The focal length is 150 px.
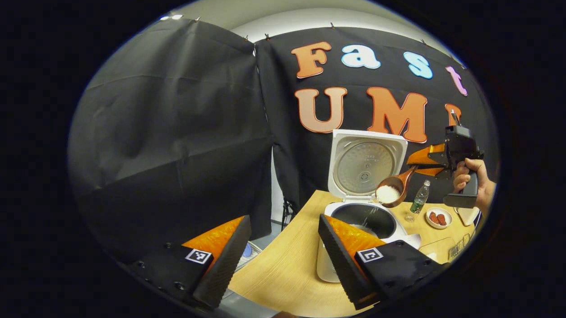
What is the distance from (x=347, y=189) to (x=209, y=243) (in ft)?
1.49

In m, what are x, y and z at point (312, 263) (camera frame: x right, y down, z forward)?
(0.092, 0.365, 0.328)

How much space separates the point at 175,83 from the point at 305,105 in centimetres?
75.3

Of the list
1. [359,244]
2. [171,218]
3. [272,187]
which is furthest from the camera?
[272,187]

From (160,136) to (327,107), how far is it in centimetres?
85.1

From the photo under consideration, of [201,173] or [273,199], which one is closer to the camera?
[201,173]

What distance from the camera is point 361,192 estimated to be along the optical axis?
16.89 inches

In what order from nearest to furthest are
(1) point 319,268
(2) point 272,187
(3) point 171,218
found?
(1) point 319,268, (3) point 171,218, (2) point 272,187

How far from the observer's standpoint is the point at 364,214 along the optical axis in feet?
1.33

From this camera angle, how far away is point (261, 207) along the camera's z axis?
1046mm

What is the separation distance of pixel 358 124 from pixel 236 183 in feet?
2.54

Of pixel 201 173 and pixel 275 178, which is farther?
pixel 275 178

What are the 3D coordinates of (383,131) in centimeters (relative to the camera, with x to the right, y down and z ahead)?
(53.3, -17.1, 62.0)

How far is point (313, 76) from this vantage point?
0.76m

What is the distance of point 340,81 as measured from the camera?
26.68 inches

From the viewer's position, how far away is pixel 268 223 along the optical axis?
3.978 feet

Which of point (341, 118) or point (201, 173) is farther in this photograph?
point (341, 118)

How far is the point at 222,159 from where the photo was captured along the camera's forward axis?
0.67m

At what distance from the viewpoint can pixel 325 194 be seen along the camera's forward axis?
2.758 feet

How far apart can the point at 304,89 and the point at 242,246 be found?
3.134 ft

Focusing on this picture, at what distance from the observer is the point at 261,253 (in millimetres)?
378

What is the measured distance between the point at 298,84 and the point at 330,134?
0.44 m

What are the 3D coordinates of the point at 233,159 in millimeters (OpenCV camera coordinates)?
(-262, 5, 733)
